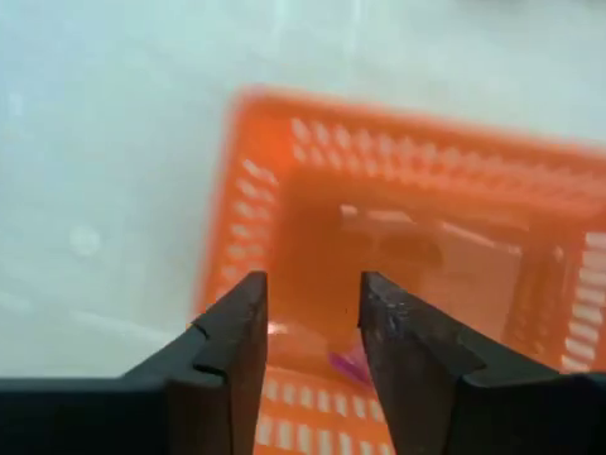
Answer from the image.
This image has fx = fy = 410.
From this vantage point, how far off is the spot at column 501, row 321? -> 6.9 in.
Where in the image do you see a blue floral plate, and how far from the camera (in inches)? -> This photo doesn't show any blue floral plate.
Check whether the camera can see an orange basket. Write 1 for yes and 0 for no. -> 1
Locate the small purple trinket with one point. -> column 349, row 367
